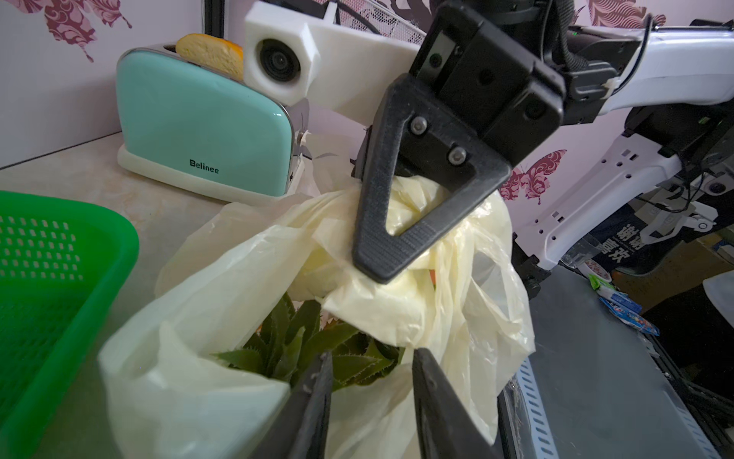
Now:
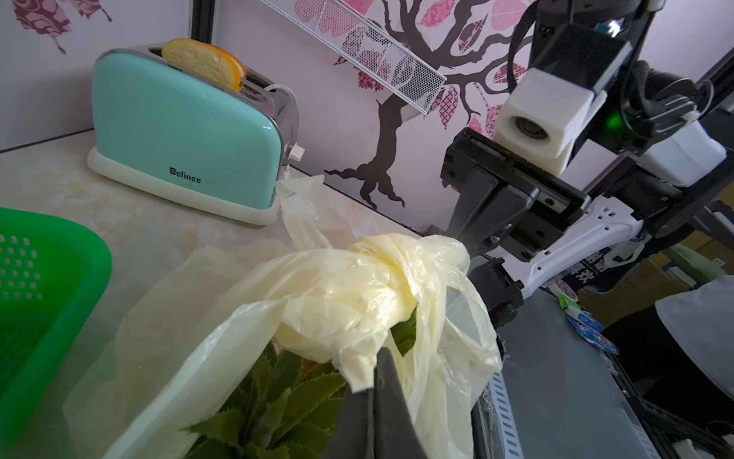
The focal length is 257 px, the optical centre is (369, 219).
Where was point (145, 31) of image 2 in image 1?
[162, 35]
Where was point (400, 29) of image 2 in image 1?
[407, 6]
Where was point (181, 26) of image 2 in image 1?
[194, 26]
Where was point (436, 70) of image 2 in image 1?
hidden
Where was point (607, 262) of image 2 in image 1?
[644, 239]
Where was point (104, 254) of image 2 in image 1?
[132, 234]
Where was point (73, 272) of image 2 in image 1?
[107, 252]
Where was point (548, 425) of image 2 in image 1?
[578, 405]
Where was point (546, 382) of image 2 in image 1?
[576, 363]
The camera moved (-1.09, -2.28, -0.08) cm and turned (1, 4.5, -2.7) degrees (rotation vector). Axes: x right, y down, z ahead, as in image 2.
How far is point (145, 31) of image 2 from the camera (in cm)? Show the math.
Same point in image 1: (162, 35)
Lens distortion: small, but non-square pixels can throw off triangulation
Depth ≈ 50.2 cm
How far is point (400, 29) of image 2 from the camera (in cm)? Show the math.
Same point in image 1: (407, 6)
Lens distortion: small, but non-square pixels can throw off triangulation
Depth ≈ 55.2 cm
